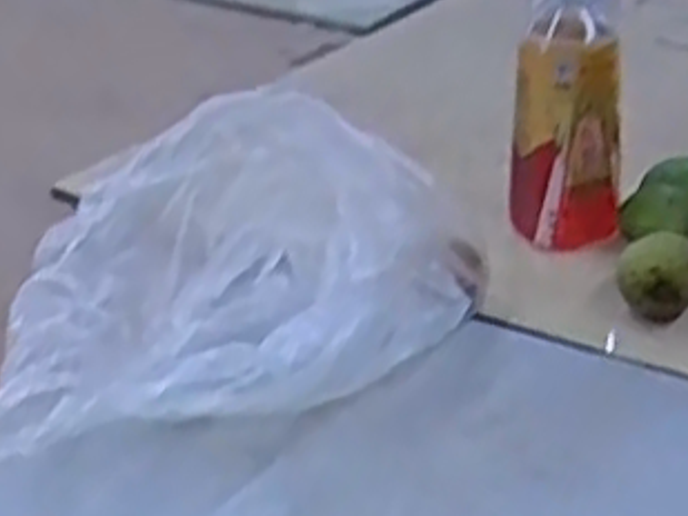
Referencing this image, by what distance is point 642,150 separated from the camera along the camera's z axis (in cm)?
136.4

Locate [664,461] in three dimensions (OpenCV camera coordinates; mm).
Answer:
(160, 102, 660)

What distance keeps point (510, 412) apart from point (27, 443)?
236mm

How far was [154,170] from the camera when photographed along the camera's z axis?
0.75m

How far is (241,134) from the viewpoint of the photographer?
776mm

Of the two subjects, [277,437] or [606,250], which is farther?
[606,250]

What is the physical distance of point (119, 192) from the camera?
2.404ft

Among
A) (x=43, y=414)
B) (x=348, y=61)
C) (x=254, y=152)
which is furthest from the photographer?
(x=348, y=61)

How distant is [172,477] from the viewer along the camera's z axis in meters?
0.68

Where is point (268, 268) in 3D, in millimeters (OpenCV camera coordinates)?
(-45, 6, 822)

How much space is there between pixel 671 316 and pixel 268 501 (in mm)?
262

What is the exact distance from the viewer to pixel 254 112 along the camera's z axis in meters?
0.77

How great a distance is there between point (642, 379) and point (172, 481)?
25.9 centimetres

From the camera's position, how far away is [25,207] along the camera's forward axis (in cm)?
94.3

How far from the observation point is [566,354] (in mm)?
757

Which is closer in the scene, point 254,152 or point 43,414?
point 43,414

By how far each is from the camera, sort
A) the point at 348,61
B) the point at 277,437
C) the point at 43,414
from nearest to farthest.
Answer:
the point at 43,414, the point at 277,437, the point at 348,61

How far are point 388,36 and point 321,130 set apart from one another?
553mm

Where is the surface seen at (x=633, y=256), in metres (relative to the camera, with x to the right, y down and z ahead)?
(0.167, -0.001, 0.772)

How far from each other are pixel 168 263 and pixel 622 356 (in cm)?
25.7

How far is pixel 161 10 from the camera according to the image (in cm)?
134.9

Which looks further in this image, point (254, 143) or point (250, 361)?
point (254, 143)

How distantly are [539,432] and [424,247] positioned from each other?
132 millimetres
